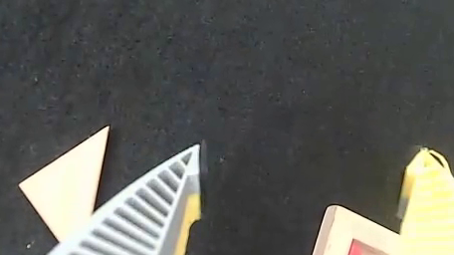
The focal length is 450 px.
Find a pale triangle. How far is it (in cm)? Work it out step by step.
Location: (73, 179)
Edge pixels: (62, 155), (94, 203)
Size in the image = √((94 − 62)² + (203 − 155)²) = 58 px
Real size ≈ 2.0 cm
Depth = focal length × real size ÷ size in the image = 450 × 2.0 ÷ 58 = 15.5 cm
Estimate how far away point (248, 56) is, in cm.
19.8
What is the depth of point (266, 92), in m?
0.195
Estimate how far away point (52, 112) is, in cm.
16.6
